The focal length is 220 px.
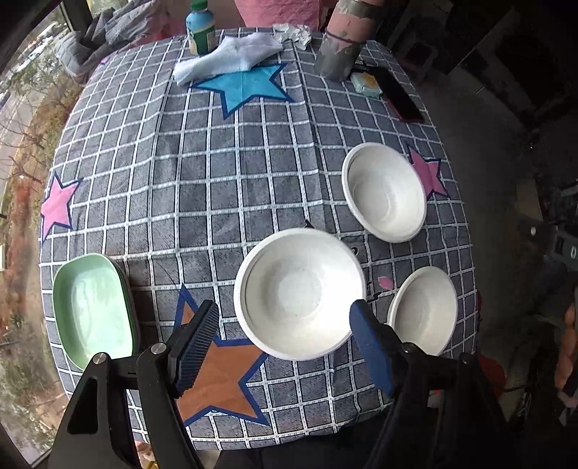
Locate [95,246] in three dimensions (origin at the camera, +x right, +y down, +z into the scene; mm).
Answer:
(-252, 0, 219)

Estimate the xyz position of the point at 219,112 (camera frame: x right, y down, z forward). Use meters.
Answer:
(-0.095, -0.197, 0.274)

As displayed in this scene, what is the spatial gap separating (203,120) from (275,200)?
164 millimetres

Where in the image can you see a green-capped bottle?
(199,28)

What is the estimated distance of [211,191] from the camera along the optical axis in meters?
0.257

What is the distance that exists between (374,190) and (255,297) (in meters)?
0.211

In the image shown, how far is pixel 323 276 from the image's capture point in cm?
24.5

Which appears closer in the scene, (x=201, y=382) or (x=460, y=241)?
(x=201, y=382)

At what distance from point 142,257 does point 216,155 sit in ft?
0.521

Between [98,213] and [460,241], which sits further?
[460,241]

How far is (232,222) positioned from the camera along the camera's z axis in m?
0.254

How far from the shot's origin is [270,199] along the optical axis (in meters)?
0.264

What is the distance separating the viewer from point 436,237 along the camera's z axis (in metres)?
0.296

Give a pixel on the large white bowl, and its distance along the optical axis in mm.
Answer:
(299, 293), 245 mm

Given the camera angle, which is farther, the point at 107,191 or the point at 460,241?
the point at 460,241

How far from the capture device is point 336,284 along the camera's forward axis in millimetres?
236

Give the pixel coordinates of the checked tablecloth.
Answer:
(202, 173)

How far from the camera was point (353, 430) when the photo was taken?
0.221m

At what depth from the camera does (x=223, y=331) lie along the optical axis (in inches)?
9.22

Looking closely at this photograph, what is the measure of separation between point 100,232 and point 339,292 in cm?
31.5
